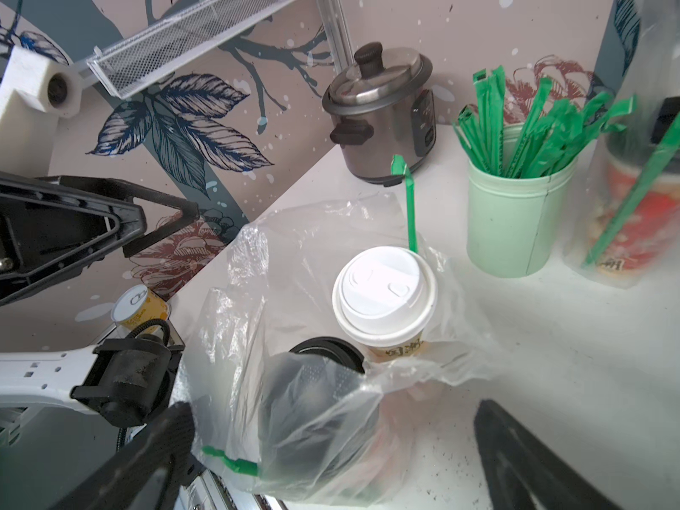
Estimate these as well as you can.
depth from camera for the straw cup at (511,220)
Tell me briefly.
33.5 centimetres.
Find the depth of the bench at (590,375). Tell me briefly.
Close to 31.0 centimetres.
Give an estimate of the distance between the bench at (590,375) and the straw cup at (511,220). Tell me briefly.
Straight line: 17.2 centimetres.
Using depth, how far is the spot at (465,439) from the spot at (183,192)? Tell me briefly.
Somewhere around 65.6 centimetres.
